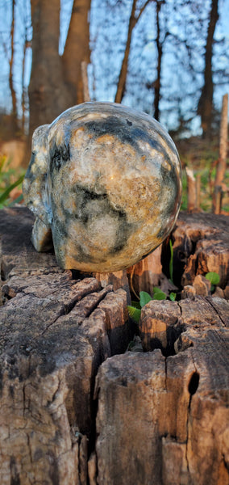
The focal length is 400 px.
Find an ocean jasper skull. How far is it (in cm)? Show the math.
Pixel: (102, 187)
Endpoints: (89, 271), (115, 104)
Span in pixels = sqrt((115 - 89)^2 + (271 - 104)^2) = 169 px
Physical span: about 8.5 cm
Distance from the camera = focal length * physical span / span in pixels = 400 * 8.5 / 169 = 20.1 cm
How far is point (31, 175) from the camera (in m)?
0.246
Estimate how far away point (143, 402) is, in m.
0.146
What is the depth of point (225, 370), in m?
0.149
